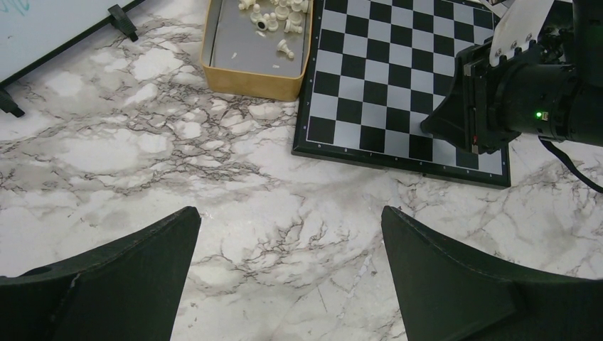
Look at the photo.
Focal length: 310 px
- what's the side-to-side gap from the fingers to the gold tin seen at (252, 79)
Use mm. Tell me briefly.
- 49 mm left, approximately.
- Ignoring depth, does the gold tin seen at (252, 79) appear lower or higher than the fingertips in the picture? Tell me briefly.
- In the picture, the gold tin seen at (252, 79) appears higher than the fingertips.
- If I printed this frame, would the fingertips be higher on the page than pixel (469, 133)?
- No.
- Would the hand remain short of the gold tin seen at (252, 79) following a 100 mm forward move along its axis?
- yes
